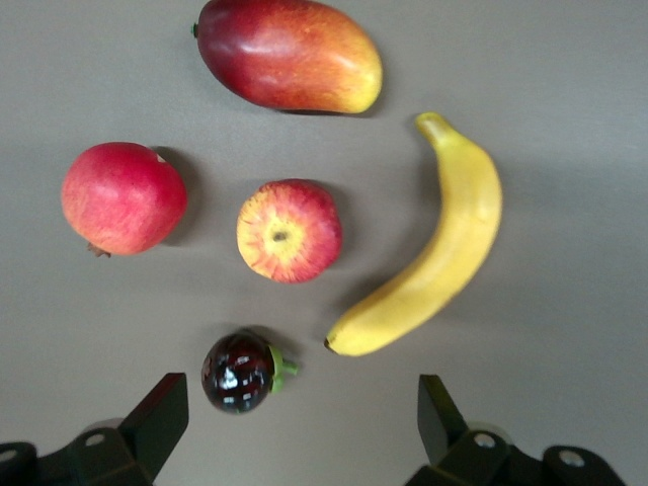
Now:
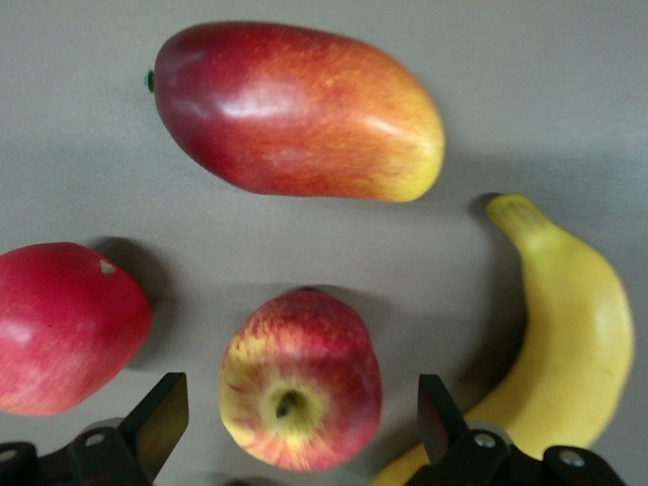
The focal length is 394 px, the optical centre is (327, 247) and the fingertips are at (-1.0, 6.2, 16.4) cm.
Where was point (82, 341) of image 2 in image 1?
[150, 197]
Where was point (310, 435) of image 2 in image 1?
[294, 254]
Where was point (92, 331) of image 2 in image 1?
[156, 192]
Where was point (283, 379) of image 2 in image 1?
[278, 217]
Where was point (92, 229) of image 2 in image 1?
[145, 140]
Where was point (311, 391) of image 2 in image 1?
[295, 224]
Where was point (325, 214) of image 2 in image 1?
[307, 125]
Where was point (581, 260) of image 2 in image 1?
[470, 152]
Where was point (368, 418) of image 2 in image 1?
[331, 242]
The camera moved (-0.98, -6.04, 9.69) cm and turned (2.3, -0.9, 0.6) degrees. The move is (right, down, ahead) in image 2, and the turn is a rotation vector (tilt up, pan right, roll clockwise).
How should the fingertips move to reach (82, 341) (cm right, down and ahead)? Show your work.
Match in image 1: (150, 197)
Lens distortion: small
With the camera's turn undone = (150, 197) rotated by (-2.3, 0.9, -0.6) degrees = (158, 215)
Shift in y = 215 − 341 = -126 px
Pixels from centre = 215 − 247 = -32 px
Depth = (focal length × move down − pixels from centre × move ahead) ÷ shift = (394 × (-6.04) − (-32) × 9.69) ÷ (-126) = (-2379.76 − (-310.08)) ÷ (-126) = -2069.68 ÷ (-126) = 16.4 cm
Right of the camera = (x − centre x) × depth ÷ focal length = (82 − 327) × 16.4 ÷ 394 = -10.2 cm
Down from the camera = (y − centre y) × depth ÷ focal length = (341 − 247) × 16.4 ÷ 394 = 3.9 cm
Offset = (right, down, depth) − fingertips = (-10.2, 3.9, 16.4) − (-1.0, 6.2, 16.4) = (-9.2, -2.3, 0.0) cm
If I closed now, would that point be between the fingertips? no
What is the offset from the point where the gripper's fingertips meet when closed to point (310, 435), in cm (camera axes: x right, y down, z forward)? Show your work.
Match in image 1: (294, 254)
Lens distortion: small
With the camera's turn undone = (294, 254) rotated by (-2.3, 0.9, -0.6) degrees = (300, 270)
Shift in y = 270 − 435 = -165 px
Pixels from centre = 270 − 247 = 23 px
Depth = (focal length × move down − pixels from centre × move ahead) ÷ shift = (394 × (-6.04) − 23 × 9.69) ÷ (-165) = (-2379.76 − 222.87) ÷ (-165) = -2602.63 ÷ (-165) = 15.8 cm
Right of the camera = (x − centre x) × depth ÷ focal length = (310 − 327) × 15.8 ÷ 394 = -0.7 cm
Down from the camera = (y − centre y) × depth ÷ focal length = (435 − 247) × 15.8 ÷ 394 = 7.5 cm
Offset = (right, down, depth) − fingertips = (-0.7, 7.5, 15.8) − (-1.0, 6.2, 16.4) = (0.3, 1.3, -0.6) cm
If I closed now, would that point be between the fingertips? maybe
